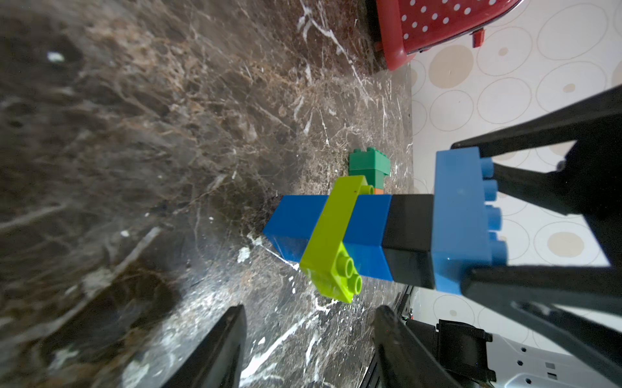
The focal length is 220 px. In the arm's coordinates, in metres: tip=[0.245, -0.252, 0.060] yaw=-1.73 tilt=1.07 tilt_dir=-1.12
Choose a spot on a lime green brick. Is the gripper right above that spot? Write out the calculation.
Lime green brick: at (331, 235)
Where the gripper would land: (233, 292)
Error right in the picture ≈ 0.021 m
Error up in the picture ≈ 0.031 m
Picture right, in the arm's axes = (cos(yaw), sin(yaw)) = (cos(-1.73), sin(-1.73)) = (-0.159, -0.987)
Picture up, in the arm's axes = (-sin(yaw), cos(yaw)) = (0.987, -0.159)
Move = error right * picture right + error up * picture up = 0.021 * (-0.159, -0.987) + 0.031 * (0.987, -0.159) = (0.027, -0.026) m
New position = tip + move = (0.245, -0.252) + (0.027, -0.026) = (0.272, -0.278) m
Length of the move = sqrt(0.027^2 + (-0.026)^2) = 0.037 m
Lined up (within 0.02 m)? 0.037 >= 0.02, so no
